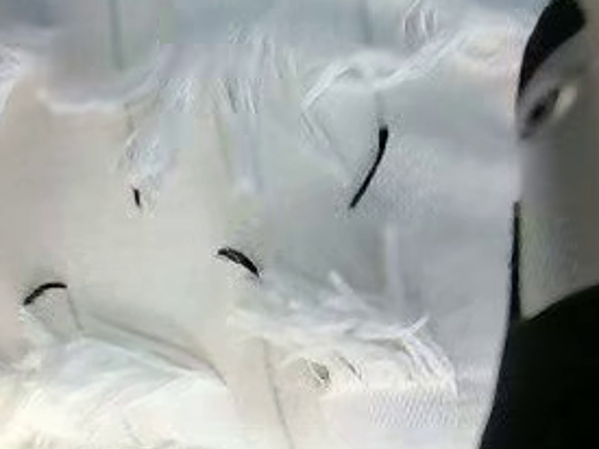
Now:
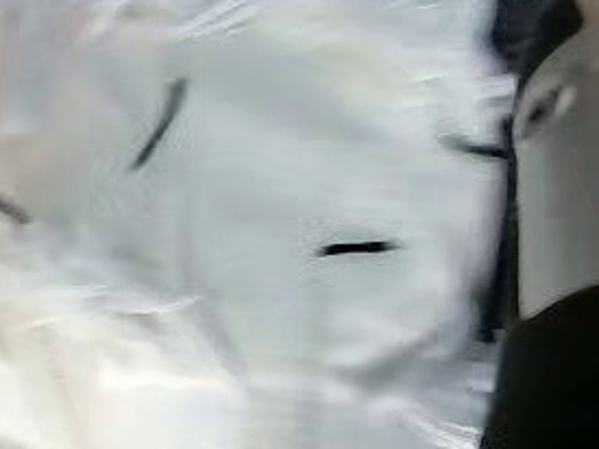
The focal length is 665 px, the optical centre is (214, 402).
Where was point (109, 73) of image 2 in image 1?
[323, 128]
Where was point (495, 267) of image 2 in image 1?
out of view
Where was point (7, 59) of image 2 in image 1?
[225, 127]
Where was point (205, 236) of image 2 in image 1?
[418, 259]
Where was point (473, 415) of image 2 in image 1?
out of view
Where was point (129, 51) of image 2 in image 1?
[339, 106]
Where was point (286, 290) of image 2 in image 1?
[489, 296]
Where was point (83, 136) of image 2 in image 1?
[303, 186]
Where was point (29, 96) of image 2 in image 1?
[249, 158]
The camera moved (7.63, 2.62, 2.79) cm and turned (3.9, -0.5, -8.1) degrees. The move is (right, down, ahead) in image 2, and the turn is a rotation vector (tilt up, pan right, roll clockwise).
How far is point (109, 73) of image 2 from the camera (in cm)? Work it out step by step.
In image 1: (323, 128)
Lens distortion: small
Corrected for the turn = (323, 128) rotated by (-3.9, 0.5, 8.1) degrees = (360, 197)
Parallax in x = 360 - 109 = 251 px
Pixels from centre = 360 - 214 = 146 px
Depth = (focal length * move right - pixels from centre * move ahead) / parallax = (665 * 7.63 - 146 * 2.79) / 251 = (5073.95 - 407.34) / 251 = 4666.61 / 251 = 18.6 cm
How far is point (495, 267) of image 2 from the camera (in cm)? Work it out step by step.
In image 1: out of view, so can't triangulate
Depth: about 23.2 cm
